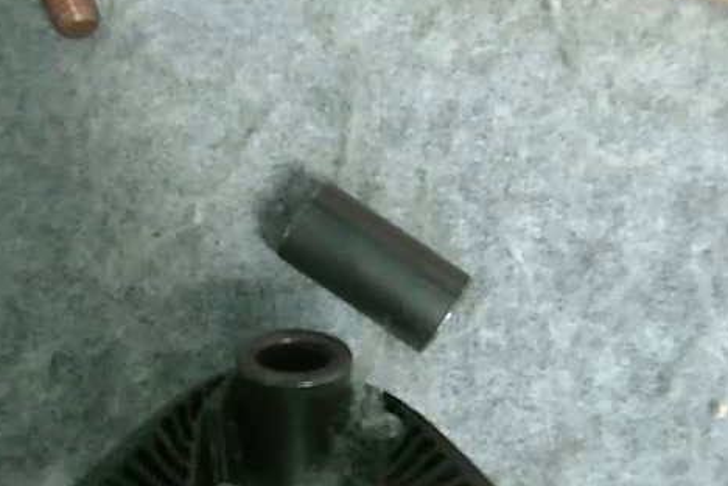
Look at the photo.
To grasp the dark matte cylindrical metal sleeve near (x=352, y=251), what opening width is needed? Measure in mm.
16 mm

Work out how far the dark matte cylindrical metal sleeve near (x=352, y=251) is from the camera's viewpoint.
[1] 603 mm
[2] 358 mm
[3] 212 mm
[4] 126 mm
4

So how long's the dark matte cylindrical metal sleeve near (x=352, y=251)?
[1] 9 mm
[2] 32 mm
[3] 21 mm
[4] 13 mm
2

